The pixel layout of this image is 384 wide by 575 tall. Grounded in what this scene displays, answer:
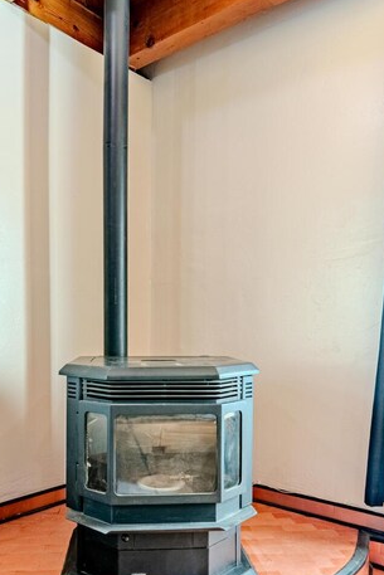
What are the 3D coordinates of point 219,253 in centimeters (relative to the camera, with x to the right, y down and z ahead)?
(15, -17, 298)

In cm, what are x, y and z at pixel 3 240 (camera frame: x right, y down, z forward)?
(-90, -21, 245)

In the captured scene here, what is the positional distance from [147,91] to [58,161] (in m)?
0.95

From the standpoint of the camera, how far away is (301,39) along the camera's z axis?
2793 millimetres

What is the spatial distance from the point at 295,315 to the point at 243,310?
31 centimetres

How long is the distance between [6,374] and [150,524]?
1110mm

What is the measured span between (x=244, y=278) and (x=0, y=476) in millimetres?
1611

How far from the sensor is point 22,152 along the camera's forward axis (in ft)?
8.45

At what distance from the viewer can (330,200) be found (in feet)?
8.58

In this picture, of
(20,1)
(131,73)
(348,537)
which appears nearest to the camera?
(348,537)

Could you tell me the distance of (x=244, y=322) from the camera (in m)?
2.85

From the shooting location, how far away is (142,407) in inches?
68.9

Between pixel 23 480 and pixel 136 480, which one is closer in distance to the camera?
pixel 136 480

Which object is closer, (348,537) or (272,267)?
(348,537)

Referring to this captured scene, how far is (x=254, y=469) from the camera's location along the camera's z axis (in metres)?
2.74

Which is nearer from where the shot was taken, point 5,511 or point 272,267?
point 5,511

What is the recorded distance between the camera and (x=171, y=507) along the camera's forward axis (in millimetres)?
1719

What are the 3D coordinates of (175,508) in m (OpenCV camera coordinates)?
(-0.06, 0.77, 1.72)

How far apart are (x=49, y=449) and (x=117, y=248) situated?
1117mm

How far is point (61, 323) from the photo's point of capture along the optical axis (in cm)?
270

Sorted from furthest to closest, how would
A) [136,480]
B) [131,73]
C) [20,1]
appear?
[131,73]
[20,1]
[136,480]

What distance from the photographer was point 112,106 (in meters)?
2.40

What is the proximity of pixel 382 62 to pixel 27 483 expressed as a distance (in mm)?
2592
